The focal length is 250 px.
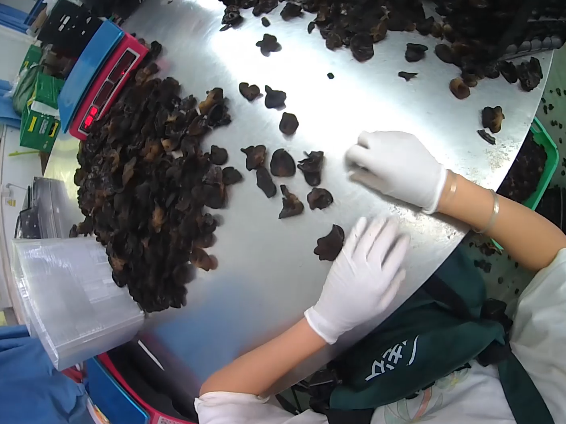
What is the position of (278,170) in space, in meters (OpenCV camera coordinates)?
(-0.007, -0.056, 0.335)

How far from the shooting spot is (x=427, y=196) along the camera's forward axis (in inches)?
9.62

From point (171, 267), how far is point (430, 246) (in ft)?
1.31

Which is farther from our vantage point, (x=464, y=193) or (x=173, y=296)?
(x=173, y=296)

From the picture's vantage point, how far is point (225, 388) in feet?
0.92

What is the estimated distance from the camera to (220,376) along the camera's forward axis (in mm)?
292

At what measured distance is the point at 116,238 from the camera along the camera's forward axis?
1.254ft

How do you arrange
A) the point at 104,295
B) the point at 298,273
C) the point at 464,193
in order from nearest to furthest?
the point at 464,193, the point at 298,273, the point at 104,295

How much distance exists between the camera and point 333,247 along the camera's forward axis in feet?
0.99

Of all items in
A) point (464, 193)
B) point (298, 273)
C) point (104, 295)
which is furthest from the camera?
point (104, 295)

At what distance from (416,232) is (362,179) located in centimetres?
10.0

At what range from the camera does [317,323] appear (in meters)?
0.28

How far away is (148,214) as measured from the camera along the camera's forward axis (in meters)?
0.39

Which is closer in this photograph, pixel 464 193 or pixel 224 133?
pixel 464 193

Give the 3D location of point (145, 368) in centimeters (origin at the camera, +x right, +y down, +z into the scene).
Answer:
(-31.7, 36.5, 41.9)

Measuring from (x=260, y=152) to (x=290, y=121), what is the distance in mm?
61

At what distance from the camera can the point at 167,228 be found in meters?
0.39

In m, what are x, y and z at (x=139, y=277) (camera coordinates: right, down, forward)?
(-0.270, 0.125, 0.398)

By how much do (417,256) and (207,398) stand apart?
348 mm

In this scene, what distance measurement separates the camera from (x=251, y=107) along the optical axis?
1.188 ft

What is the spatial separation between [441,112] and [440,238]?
0.575 ft

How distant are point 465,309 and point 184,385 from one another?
1.870 ft
